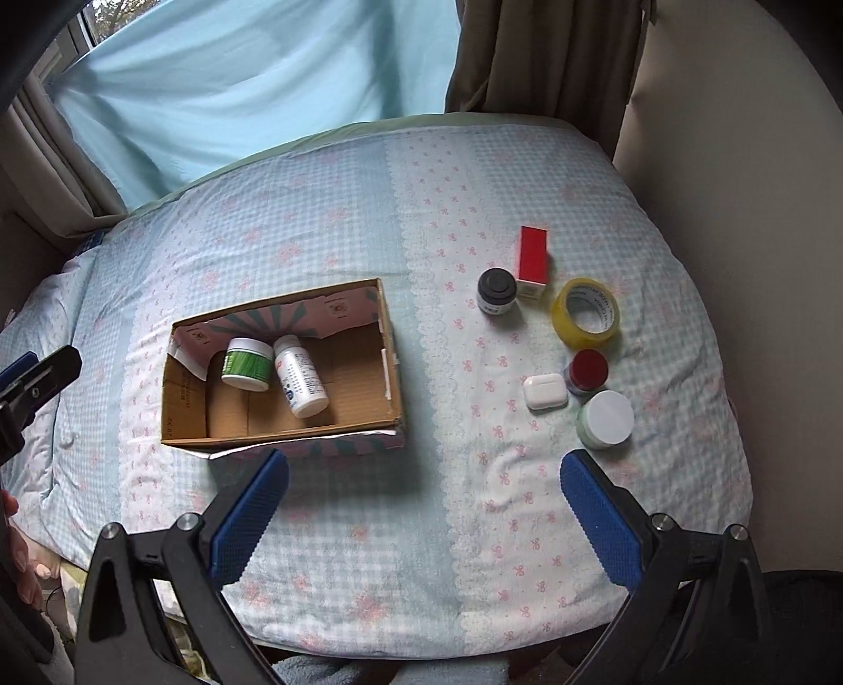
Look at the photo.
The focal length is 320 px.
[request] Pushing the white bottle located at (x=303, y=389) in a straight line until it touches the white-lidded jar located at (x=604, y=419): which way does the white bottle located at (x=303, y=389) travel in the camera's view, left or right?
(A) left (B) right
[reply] B
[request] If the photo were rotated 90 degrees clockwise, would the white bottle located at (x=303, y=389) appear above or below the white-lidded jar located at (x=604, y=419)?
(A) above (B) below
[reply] A
